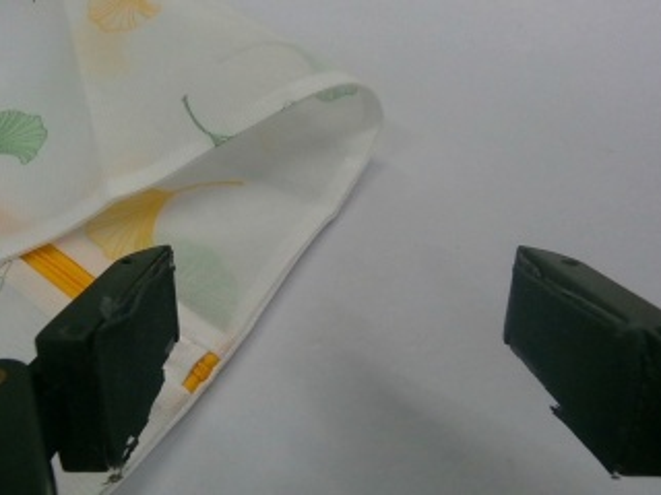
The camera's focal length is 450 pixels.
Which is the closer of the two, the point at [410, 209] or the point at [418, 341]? the point at [418, 341]
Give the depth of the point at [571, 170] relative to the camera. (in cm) 19.0 cm
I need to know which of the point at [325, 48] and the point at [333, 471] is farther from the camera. the point at [325, 48]
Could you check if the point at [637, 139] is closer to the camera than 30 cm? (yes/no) yes
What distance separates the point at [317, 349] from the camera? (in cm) 14.1 cm
